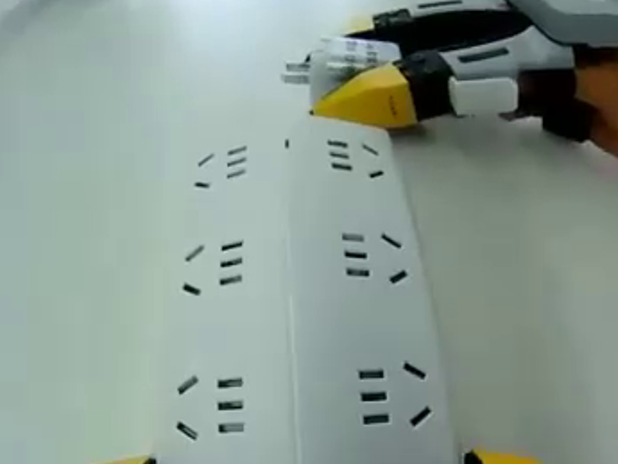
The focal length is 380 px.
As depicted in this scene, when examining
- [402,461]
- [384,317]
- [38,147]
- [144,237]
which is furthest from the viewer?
[38,147]

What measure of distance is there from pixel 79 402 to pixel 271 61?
23.5 cm

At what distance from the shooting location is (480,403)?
12.1cm

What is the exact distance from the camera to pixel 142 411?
0.393 feet

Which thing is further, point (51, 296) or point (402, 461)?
point (51, 296)

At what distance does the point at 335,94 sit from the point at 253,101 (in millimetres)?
63

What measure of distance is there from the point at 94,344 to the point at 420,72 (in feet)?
0.611

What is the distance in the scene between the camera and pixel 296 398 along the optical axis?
97 mm

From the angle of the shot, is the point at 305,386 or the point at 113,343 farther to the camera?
the point at 113,343

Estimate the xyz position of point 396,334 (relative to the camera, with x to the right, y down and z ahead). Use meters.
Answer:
(0.027, 0.031, 0.112)

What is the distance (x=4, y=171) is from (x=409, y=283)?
0.871 feet

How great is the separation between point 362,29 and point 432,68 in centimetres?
6.7

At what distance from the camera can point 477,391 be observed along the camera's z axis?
0.124 meters

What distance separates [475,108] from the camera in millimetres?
159

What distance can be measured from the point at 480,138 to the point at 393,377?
160 millimetres

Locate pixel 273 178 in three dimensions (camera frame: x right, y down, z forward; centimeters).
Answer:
(-1.3, -2.0, 14.2)

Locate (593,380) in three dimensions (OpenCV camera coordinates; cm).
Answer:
(12.7, 6.0, 12.3)

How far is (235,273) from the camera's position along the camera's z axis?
0.400 feet

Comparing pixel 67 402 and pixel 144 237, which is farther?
pixel 144 237

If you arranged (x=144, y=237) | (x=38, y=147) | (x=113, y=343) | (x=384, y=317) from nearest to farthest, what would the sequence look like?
(x=384, y=317) < (x=113, y=343) < (x=144, y=237) < (x=38, y=147)

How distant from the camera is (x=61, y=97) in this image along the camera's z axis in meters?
0.245

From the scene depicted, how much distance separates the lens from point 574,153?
20.5 cm

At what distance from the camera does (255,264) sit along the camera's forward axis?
12.3cm
